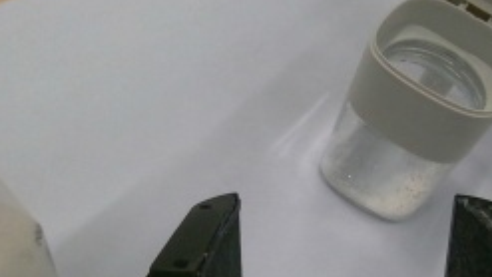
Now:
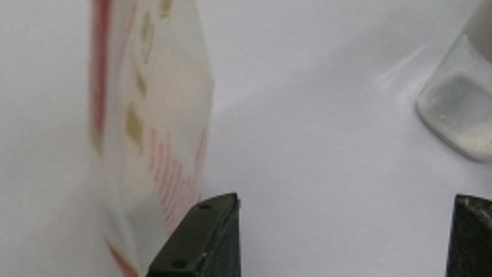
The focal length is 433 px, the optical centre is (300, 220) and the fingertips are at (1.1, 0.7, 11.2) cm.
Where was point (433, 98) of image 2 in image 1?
[337, 159]
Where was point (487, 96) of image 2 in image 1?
[388, 158]
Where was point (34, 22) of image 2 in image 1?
out of view
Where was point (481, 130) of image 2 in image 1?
[388, 194]
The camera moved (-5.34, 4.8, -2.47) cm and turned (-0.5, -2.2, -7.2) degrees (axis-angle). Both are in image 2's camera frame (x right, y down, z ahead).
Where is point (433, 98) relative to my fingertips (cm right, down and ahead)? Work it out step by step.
Match in image 1: (337, 159)
Lens distortion: small
Without the rotation = (337, 159) rotated by (0.5, 2.2, 7.2) degrees = (361, 161)
Disparity in x = 361 - 433 = -72 px
Pixels from centre = 361 - 300 = 61 px
Depth = (focal length * move right - pixels from centre * move ahead) / disparity = (433 * (-5.34) - 61 * (-2.47)) / (-72) = (-2312.22 - (-150.67)) / (-72) = -2161.55 / (-72) = 30.0 cm
Right of the camera = (x - centre x) * depth / focal length = (433 - 300) * 30.0 / 433 = 9.2 cm
Down from the camera = (y - centre y) * depth / focal length = (98 - 220) * 30.0 / 433 = -8.5 cm
Offset = (right, down, depth) - fingertips = (9.2, -8.5, 30.0) - (1.1, 0.7, 11.2) = (8.1, -9.2, 18.8) cm
Between the fingers? no
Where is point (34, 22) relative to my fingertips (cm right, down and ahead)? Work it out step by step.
Match in image 1: out of view, so can't triangulate
Depth by eye ~ 26.3 cm
Right of the camera ~ -16.4 cm
Down from the camera ~ -12.1 cm
Offset = (right, down, depth) - fingertips = (-16.4, -12.1, 26.3) - (1.1, 0.7, 11.2) = (-17.5, -12.8, 15.1) cm
Between the fingers? no
